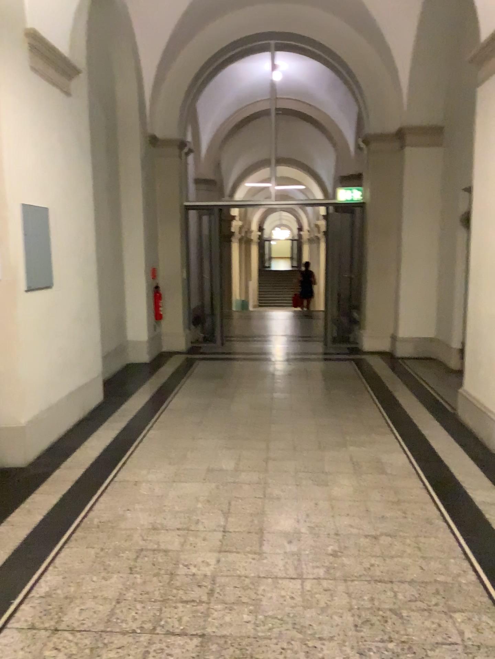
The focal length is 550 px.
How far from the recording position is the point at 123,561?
265cm

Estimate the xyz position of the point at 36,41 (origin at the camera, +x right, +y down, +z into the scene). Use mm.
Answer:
(-1526, -2042, 3967)

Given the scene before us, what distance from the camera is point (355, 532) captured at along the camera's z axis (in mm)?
2900

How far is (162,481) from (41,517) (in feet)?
2.54

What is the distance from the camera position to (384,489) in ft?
11.2

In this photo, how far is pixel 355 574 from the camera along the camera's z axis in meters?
2.54

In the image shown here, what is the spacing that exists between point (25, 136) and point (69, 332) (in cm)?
163

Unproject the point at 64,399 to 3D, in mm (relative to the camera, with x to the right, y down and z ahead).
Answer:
(-1508, 637, 4531)

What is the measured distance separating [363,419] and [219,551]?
2353 millimetres

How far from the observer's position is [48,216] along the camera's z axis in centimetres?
420

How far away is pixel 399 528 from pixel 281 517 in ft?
2.11

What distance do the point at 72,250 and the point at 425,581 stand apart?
3693 mm

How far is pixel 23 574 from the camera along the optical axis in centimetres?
254

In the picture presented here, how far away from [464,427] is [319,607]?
264cm

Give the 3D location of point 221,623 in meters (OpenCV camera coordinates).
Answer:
(-0.10, 1.22, 2.21)

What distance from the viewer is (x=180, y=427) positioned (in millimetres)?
4594

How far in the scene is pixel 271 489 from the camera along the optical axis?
3.44 meters

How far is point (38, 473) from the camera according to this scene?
12.1 feet
